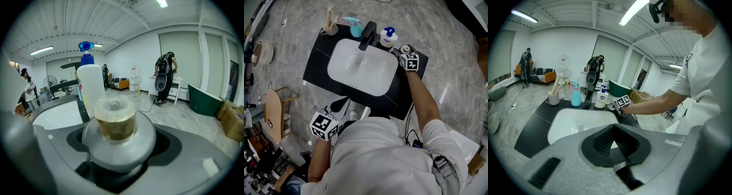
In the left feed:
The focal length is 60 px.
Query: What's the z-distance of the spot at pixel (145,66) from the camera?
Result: It's about 233.6 centimeters away.
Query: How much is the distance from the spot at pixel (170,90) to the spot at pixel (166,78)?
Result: The distance is about 54.2 centimeters.
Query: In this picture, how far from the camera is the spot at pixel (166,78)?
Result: It's about 116.8 centimeters away.
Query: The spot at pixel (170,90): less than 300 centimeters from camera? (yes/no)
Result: yes
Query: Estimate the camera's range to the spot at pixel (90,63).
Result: Roughly 10.5 centimeters.
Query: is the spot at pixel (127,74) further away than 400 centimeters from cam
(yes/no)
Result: no
